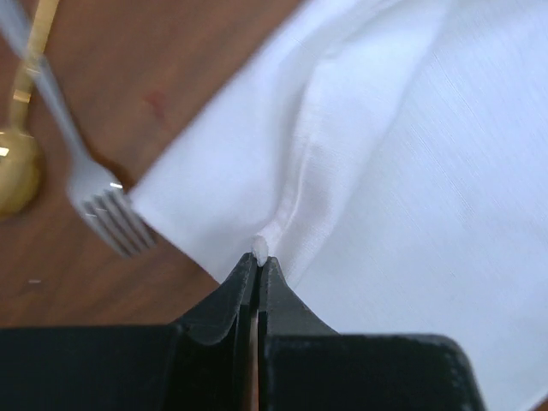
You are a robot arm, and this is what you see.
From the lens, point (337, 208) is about 0.195 metres away.
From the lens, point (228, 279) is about 0.111 metres away.
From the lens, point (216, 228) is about 0.203 metres away.
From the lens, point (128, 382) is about 0.030 metres away.
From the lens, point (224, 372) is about 0.049 metres away.
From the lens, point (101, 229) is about 0.204 metres away.
